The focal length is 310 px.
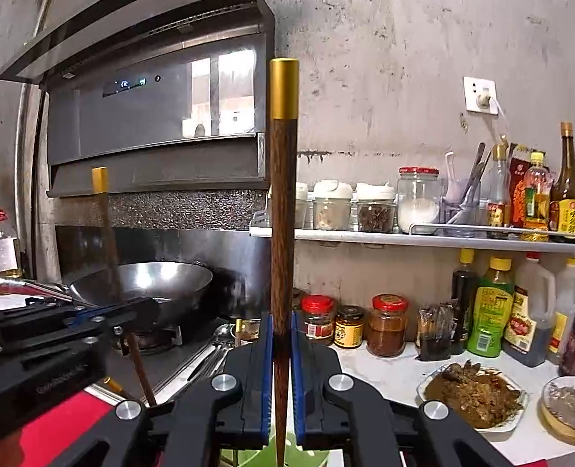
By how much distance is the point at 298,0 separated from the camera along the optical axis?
0.653 meters

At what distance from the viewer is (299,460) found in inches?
10.31

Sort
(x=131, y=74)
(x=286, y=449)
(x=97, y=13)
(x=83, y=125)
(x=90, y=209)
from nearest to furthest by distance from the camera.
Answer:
(x=286, y=449) < (x=97, y=13) < (x=131, y=74) < (x=83, y=125) < (x=90, y=209)

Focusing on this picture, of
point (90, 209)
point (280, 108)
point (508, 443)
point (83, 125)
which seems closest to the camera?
point (280, 108)

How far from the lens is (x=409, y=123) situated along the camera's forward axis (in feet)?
2.103

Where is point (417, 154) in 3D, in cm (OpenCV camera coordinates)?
(29.9, -18.3, 64.8)

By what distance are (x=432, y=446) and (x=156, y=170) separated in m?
0.870

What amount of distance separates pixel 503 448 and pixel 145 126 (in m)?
1.068

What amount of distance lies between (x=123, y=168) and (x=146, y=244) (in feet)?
0.793

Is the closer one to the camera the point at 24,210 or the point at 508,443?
the point at 508,443

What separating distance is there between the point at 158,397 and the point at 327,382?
53.4cm

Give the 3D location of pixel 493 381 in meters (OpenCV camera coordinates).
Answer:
(0.403, 0.281, 0.449)

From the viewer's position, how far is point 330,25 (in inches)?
25.46

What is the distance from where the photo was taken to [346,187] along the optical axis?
0.604 meters

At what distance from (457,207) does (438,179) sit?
0.070m

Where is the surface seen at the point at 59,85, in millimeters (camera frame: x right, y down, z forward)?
(-824, -554, 801)

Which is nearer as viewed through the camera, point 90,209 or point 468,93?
point 468,93

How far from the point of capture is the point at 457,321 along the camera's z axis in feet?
2.005

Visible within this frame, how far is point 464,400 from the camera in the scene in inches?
16.11

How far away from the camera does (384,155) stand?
66.9 cm

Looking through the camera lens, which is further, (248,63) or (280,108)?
(248,63)

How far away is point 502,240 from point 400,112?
0.359 metres

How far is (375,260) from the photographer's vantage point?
0.706m
